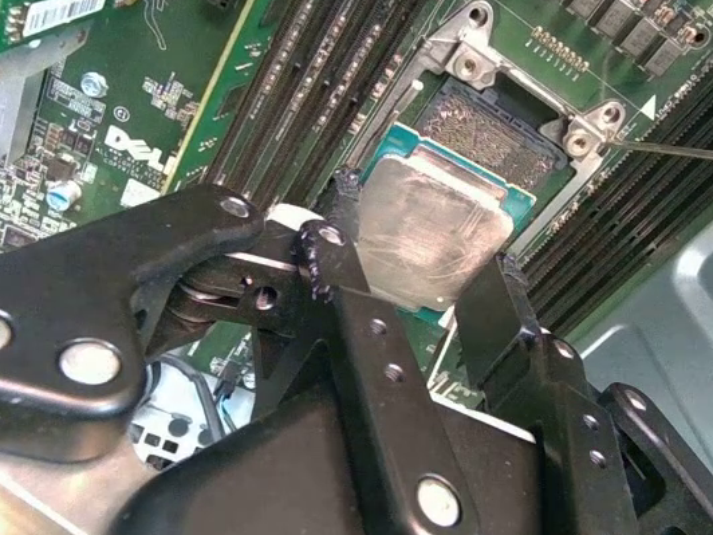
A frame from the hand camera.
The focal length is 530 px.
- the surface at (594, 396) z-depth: 10.9 centimetres
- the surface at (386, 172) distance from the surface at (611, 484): 8.6 centimetres
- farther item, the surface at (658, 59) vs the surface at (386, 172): the surface at (658, 59)
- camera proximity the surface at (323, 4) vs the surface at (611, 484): the surface at (611, 484)
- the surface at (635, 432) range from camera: 10.1 centimetres
